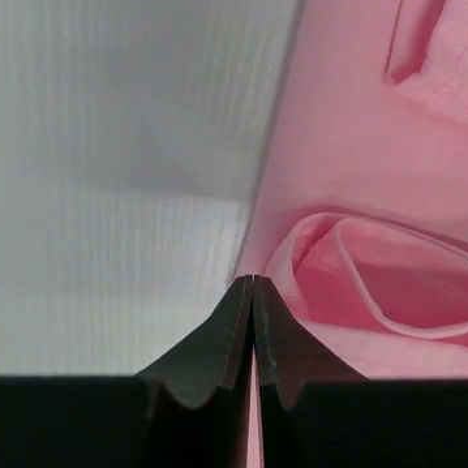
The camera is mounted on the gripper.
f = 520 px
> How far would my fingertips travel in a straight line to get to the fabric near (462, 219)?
3.2 in in a straight line.
